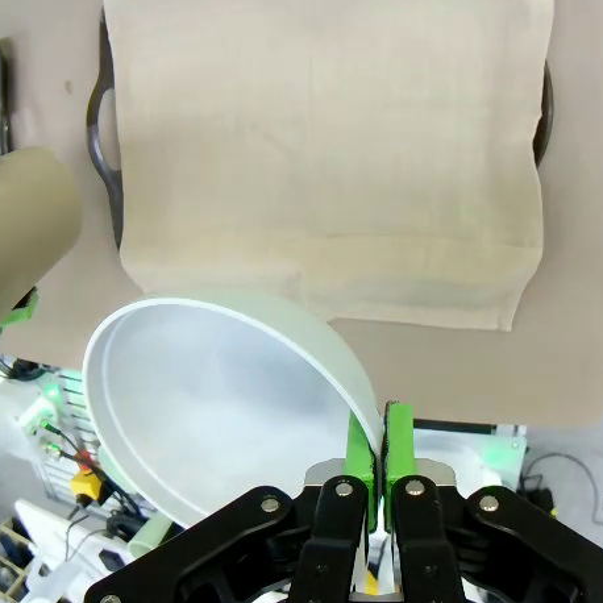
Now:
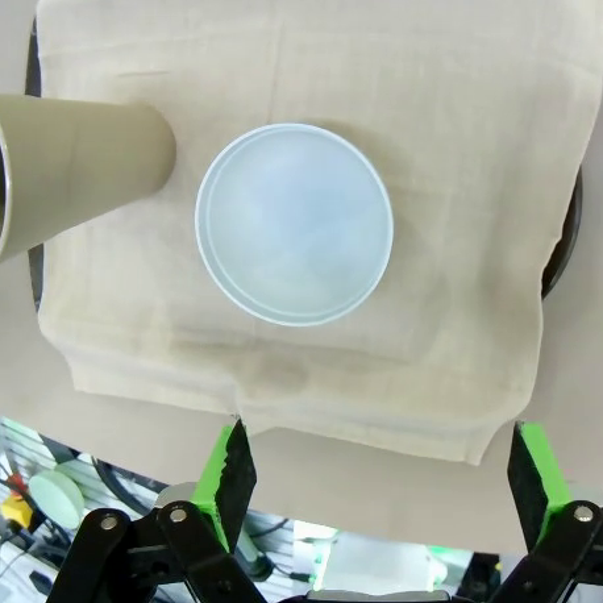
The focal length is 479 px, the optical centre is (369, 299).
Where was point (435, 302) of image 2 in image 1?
[454, 185]
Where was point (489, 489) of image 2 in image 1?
[523, 356]
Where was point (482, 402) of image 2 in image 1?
[503, 261]
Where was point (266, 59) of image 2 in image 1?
[301, 19]
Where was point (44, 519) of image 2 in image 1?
[112, 491]
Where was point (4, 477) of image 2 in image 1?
[73, 452]
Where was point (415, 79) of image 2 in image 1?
[415, 19]
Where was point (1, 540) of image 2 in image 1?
[69, 524]
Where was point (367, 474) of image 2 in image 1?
[417, 354]
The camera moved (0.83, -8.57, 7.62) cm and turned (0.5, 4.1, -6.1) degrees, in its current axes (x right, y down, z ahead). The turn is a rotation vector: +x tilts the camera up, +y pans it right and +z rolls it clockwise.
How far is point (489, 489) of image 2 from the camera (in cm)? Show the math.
Same point in image 1: (523, 356)
Lens distortion: too large to triangulate
Depth by eye ~ 36.7 cm
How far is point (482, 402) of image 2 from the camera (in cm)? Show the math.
Same point in image 1: (503, 261)
Lens distortion: small
Corrected for the turn = (503, 261) rotated by (-0.5, -4.1, 6.1) degrees = (470, 278)
Parallax in y = 278 - 402 = -124 px
Pixels from centre = 278 - 299 = -21 px
Depth = (focal length * move down - pixels from centre * move ahead) / parallax = (479 * (-8.57) - (-21) * 7.62) / (-124) = (-4105.03 - (-160.02)) / (-124) = -3945.01 / (-124) = 31.8 cm
